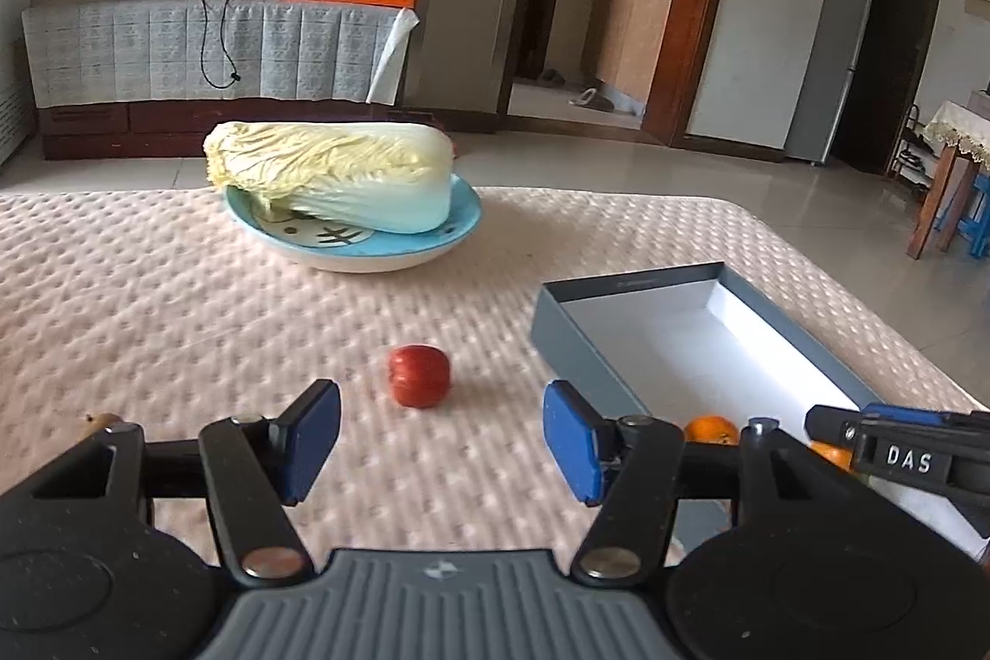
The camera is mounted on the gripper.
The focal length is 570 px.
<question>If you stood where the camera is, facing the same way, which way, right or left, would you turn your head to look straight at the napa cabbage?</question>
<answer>Left</answer>
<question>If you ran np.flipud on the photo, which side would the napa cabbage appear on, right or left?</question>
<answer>Left</answer>
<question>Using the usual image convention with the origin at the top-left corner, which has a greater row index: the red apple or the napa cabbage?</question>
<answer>The red apple</answer>
